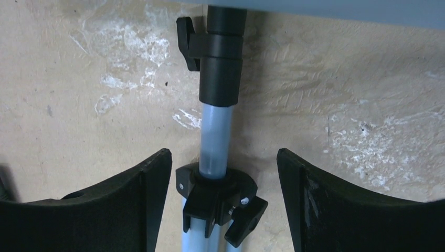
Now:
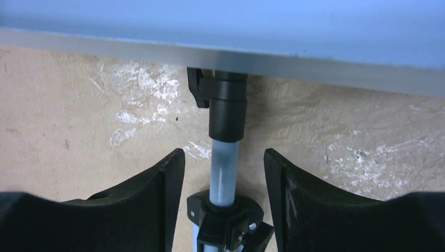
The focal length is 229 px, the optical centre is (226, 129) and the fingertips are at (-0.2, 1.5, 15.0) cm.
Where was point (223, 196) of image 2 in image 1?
[214, 168]
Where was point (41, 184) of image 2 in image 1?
[25, 153]
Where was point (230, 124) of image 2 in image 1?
[223, 86]
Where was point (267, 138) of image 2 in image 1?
[264, 107]
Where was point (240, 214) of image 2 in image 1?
[232, 187]
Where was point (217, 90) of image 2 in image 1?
[209, 45]
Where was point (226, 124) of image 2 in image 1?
[218, 86]
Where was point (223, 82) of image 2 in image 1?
[216, 36]
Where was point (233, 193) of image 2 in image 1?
[225, 166]
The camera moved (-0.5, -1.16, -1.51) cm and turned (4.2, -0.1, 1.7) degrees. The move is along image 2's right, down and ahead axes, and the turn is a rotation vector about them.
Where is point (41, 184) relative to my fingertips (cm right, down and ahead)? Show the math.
In image 1: (25, 153)
Lens distortion: small
Corrected for the turn = (25, 153) rotated by (-4.2, 0.1, -1.7) degrees = (24, 176)
Disparity in x = 24 - 41 = -17 px
Pixels from centre = 24 - 226 = -202 px
Depth = (focal length * move right - pixels from centre * move ahead) / disparity = (229 * (-0.5) - (-202) * (-1.51)) / (-17) = (-114.5 - 305.02) / (-17) = -419.52 / (-17) = 24.7 cm
Right of the camera ≈ -20.3 cm
Down from the camera ≈ 5.9 cm
From the fingertips = (right, down, depth) - fingertips = (-20.3, 5.9, 24.7) - (-0.2, 1.5, 15.0) = (-20.1, 4.4, 9.7) cm
Would closing now pinch that exact spot? no
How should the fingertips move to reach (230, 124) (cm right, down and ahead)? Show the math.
In image 1: (223, 86)
Lens distortion: small
Corrected for the turn = (223, 86) rotated by (-4.2, 0.1, -1.7) degrees = (222, 103)
Disparity in y = 103 - 124 = -21 px
Pixels from centre = 103 - 129 = -26 px
Depth = (focal length * move down - pixels from centre * move ahead) / disparity = (229 * (-1.16) - (-26) * (-1.51)) / (-21) = (-265.64 - 39.26) / (-21) = -304.9 / (-21) = 14.5 cm
Right of the camera = (x - centre x) * depth / focal length = (230 - 226) * 14.5 / 229 = 0.3 cm
Down from the camera = (y - centre y) * depth / focal length = (124 - 129) * 14.5 / 229 = -0.3 cm
From the fingertips = (right, down, depth) - fingertips = (0.3, -0.3, 14.5) - (-0.2, 1.5, 15.0) = (0.5, -1.8, -0.5) cm
Would closing now pinch that exact spot? maybe
